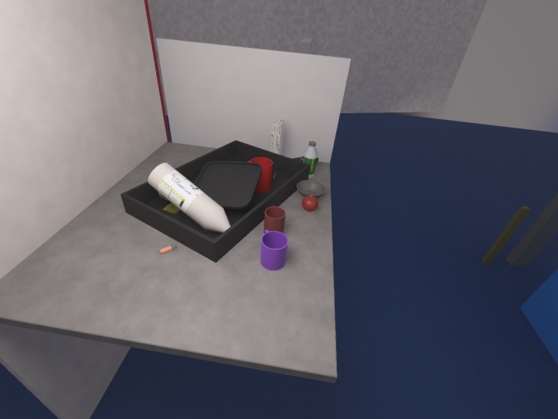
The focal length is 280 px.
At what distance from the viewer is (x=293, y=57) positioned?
123.1 cm

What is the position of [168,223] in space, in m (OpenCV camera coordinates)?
(-0.332, 0.043, 0.838)

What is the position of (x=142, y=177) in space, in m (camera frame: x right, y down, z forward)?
(-0.558, -0.130, 1.143)

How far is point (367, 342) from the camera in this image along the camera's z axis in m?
1.494

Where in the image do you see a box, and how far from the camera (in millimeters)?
(277, 135), 1238 millimeters

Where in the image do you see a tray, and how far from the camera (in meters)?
(229, 182), 1.001 meters

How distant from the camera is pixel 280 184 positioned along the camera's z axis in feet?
3.878

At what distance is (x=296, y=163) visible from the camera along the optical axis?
3.959 ft

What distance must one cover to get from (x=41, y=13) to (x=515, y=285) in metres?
2.723

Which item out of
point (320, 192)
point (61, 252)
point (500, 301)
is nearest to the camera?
point (61, 252)

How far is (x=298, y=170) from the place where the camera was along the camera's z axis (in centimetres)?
122.0

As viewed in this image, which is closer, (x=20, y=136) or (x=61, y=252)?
(x=20, y=136)

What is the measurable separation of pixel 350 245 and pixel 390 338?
2.390ft

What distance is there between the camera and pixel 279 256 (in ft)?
2.517

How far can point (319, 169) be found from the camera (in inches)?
52.15

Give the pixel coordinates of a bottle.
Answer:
[310,157]

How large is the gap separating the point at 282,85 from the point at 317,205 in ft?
2.111

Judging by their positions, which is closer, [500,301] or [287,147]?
[287,147]

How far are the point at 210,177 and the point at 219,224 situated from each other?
0.248 meters

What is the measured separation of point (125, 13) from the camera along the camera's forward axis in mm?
1013
